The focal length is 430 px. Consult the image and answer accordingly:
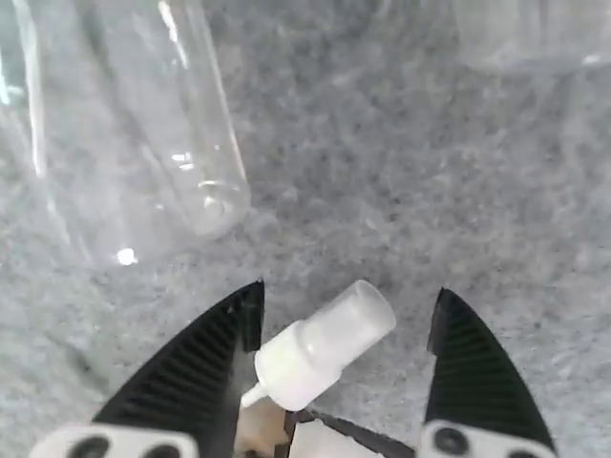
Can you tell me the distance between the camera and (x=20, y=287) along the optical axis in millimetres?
148

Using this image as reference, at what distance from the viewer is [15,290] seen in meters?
0.148

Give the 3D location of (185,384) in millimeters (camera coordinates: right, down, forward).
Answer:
(-27, 33, 91)

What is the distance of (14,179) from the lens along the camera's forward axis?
5.10 inches

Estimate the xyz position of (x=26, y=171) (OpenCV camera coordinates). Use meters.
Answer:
(-0.086, -0.017, 0.129)

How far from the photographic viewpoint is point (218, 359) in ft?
0.325

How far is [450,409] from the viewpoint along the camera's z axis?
0.283 ft

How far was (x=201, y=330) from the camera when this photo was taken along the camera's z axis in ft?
0.343

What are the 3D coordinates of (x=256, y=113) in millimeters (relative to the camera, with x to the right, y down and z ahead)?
(-17, -34, 124)

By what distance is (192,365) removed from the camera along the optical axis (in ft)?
0.313

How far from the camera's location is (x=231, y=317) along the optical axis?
11.1 cm

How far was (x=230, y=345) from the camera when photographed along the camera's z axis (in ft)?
0.338
